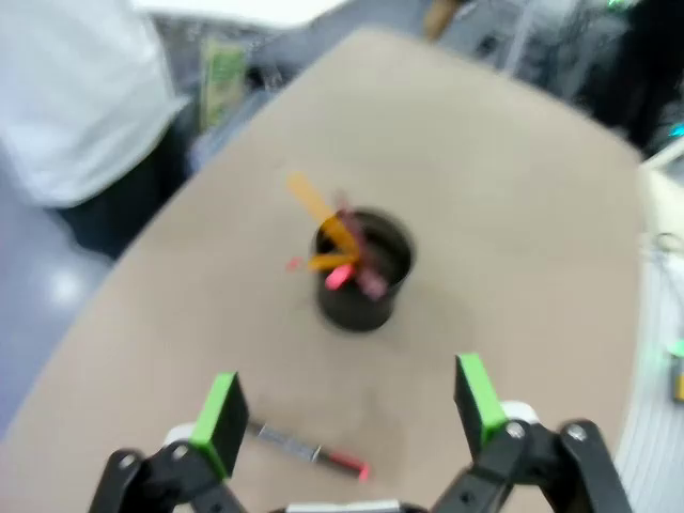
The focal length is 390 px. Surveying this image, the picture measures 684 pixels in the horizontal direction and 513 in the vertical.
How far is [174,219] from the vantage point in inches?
16.82

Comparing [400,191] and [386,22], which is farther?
[386,22]

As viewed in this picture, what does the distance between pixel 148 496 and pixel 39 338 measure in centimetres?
167.2

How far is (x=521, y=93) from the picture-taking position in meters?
0.60

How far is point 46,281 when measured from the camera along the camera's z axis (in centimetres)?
134.5

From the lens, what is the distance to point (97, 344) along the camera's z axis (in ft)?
1.15

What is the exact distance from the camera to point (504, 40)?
2617 mm

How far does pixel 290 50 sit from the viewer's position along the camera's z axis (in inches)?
85.33

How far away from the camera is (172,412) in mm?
327

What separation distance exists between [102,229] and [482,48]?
2838 millimetres

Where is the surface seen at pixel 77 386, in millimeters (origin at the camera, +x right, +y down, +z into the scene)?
(-279, 130, 326)

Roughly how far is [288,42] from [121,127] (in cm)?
207.2

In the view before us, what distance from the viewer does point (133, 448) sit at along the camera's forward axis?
305 millimetres

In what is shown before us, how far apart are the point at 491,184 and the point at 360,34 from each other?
16.31 inches

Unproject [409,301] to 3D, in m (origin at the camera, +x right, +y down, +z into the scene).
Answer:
(0.069, 0.041, 0.396)

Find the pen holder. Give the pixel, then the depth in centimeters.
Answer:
(363,281), 29.4 centimeters

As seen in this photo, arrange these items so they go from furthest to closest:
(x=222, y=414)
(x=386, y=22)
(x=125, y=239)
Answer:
(x=386, y=22) > (x=125, y=239) > (x=222, y=414)

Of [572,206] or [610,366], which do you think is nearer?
[610,366]
